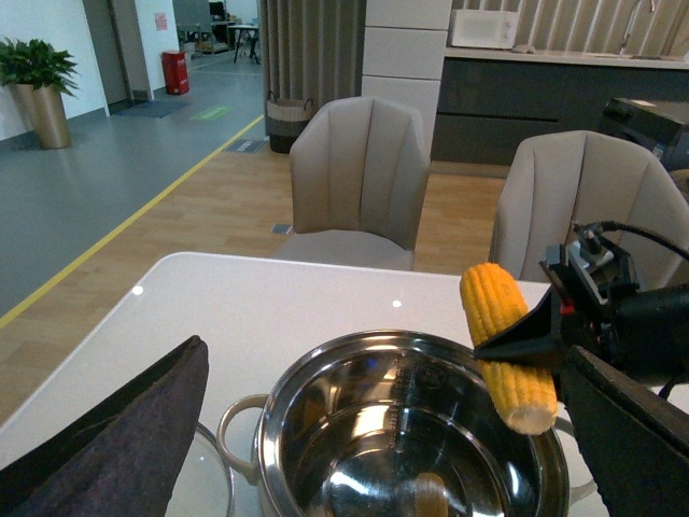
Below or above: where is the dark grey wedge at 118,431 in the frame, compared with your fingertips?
below
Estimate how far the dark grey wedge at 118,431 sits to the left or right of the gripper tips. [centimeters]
4.5 cm to the left
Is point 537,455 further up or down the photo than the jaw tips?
down
